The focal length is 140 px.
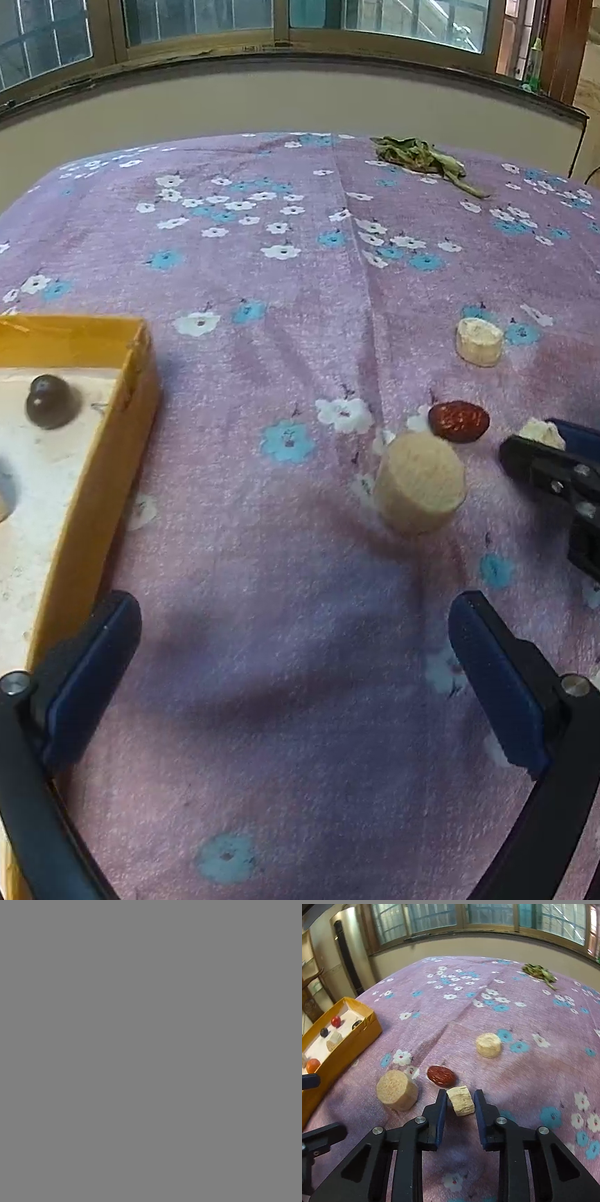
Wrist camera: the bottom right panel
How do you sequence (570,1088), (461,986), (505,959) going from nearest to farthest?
(570,1088) → (461,986) → (505,959)

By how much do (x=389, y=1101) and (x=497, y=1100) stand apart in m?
0.097

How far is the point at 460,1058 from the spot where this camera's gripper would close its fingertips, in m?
0.044

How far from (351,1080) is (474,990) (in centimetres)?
27.1

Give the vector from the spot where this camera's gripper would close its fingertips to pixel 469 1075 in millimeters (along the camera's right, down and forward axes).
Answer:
(10, -18, 14)

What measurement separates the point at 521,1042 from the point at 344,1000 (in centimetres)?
42.5

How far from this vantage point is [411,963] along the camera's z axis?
4.219ft

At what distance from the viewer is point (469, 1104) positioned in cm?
10.7

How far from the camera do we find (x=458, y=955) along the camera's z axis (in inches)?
40.25

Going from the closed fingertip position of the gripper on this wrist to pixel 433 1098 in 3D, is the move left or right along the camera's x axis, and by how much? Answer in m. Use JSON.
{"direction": "left", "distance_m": 0.026}

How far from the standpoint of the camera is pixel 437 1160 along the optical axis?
0.305 ft

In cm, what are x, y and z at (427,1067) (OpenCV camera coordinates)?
(-2.7, 1.6, 15.6)

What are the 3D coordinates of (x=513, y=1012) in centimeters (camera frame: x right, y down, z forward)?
(9.8, -6.5, 20.2)

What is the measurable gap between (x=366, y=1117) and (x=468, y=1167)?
0.117 metres

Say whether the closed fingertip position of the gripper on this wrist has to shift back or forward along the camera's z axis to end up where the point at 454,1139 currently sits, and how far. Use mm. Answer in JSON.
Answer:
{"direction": "back", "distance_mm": 24}

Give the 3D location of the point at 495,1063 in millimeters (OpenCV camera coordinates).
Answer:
(48, 12, 145)

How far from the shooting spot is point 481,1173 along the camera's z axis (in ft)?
0.263

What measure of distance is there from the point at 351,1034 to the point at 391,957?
1702 mm

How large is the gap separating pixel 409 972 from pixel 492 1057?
1.390 ft

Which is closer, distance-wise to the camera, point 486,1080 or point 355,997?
point 486,1080

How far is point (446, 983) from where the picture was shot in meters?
0.306

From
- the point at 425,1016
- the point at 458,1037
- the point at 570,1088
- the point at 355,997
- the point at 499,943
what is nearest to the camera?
the point at 570,1088

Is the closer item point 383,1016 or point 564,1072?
point 564,1072

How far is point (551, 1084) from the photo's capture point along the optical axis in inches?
4.66

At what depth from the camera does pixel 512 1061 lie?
0.470ft

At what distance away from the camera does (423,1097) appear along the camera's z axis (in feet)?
0.439

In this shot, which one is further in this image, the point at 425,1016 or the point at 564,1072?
the point at 425,1016
